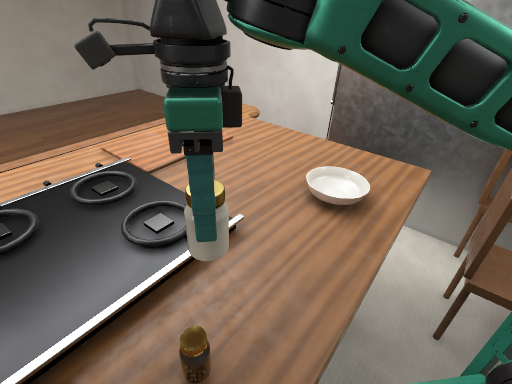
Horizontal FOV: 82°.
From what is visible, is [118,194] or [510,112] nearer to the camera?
[510,112]

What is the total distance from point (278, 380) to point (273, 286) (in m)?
0.210

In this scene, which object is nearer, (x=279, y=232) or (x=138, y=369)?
(x=138, y=369)

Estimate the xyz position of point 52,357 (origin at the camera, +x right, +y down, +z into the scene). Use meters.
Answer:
(-0.352, 0.286, 0.509)

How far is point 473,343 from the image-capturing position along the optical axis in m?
1.590

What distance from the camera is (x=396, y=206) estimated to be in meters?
1.024

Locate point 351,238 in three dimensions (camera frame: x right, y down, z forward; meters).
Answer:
(0.282, 0.138, 0.870)

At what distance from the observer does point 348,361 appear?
4.851 ft

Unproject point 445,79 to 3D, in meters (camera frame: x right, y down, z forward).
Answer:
(0.146, -0.087, 0.227)

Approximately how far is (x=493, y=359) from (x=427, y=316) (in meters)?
1.134

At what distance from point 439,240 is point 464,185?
49.5cm

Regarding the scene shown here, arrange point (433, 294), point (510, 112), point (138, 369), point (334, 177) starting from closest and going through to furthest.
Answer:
point (510, 112) < point (138, 369) < point (334, 177) < point (433, 294)

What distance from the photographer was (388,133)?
221.3 centimetres

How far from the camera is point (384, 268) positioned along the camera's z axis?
2.024 m

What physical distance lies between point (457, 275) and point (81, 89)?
5.695 m

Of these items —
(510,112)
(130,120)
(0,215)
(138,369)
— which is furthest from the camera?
(130,120)

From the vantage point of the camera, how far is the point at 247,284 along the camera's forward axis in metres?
0.710

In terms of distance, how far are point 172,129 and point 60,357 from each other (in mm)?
545

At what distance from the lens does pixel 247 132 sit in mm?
1548

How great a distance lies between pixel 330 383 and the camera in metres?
1.388

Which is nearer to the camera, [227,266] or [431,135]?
[227,266]

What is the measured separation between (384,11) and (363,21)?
1.9cm

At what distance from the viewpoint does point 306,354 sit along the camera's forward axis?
0.574 m
